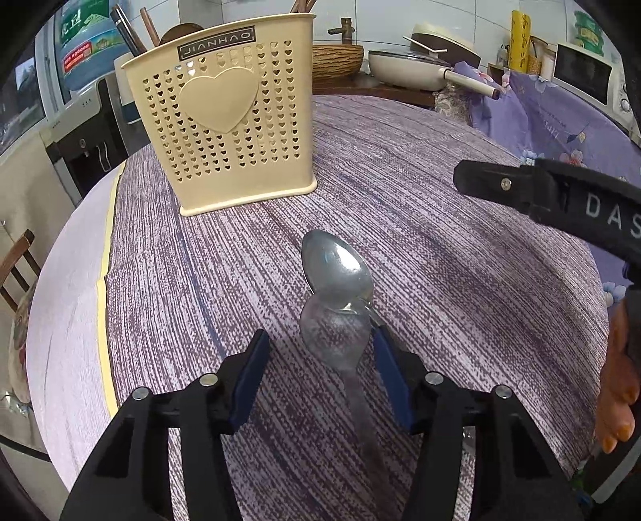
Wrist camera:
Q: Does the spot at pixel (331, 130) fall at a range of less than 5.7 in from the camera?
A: No
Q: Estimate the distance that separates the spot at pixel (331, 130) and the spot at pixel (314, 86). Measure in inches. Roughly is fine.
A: Around 18 in
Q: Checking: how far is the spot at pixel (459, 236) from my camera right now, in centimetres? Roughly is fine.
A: Around 17 cm
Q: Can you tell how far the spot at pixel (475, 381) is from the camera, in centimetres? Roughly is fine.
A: Around 10 cm
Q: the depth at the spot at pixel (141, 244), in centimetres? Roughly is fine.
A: Around 18 cm
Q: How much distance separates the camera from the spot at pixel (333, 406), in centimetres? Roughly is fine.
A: Around 10 cm
